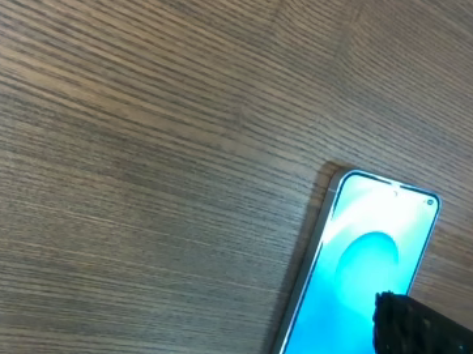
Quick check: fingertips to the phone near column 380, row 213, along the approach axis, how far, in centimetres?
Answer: 10.7 centimetres
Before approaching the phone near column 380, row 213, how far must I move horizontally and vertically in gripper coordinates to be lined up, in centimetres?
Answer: right by 9.8 centimetres, down by 4.2 centimetres
